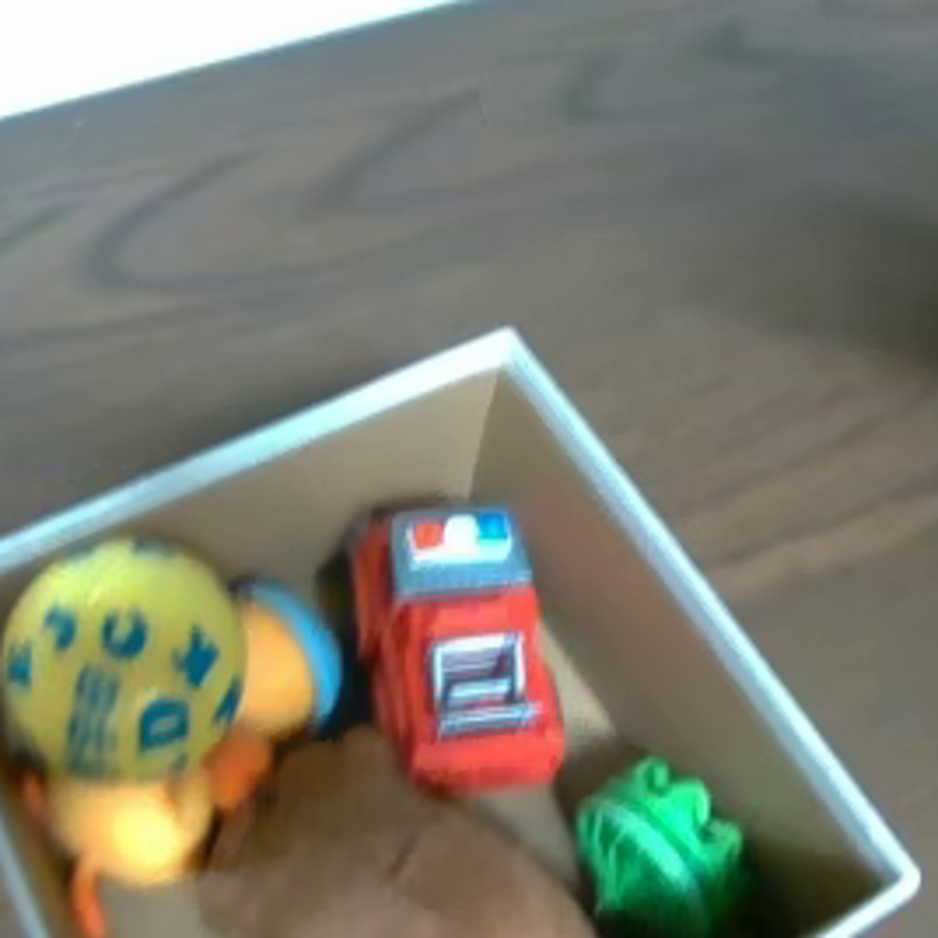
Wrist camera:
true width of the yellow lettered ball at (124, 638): 5.9 centimetres
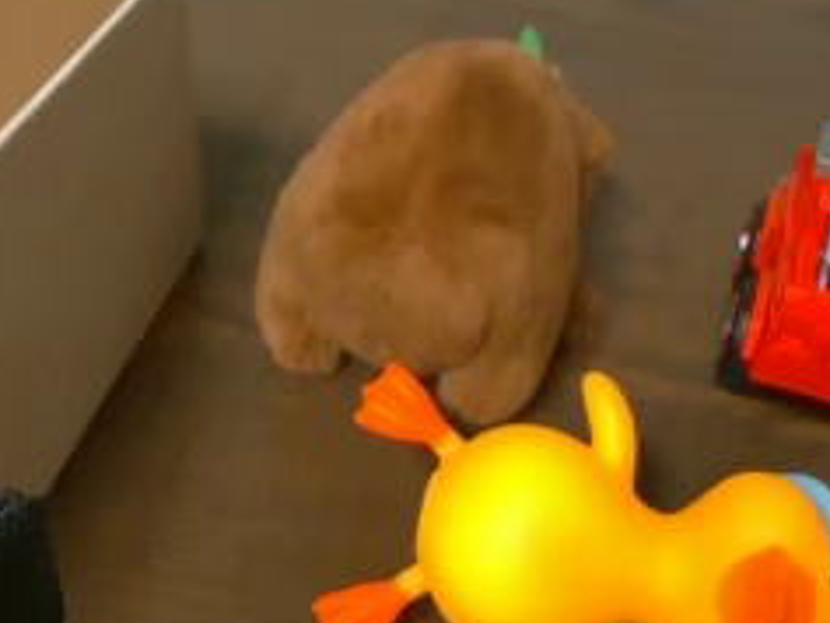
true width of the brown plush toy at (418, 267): 7.7 centimetres
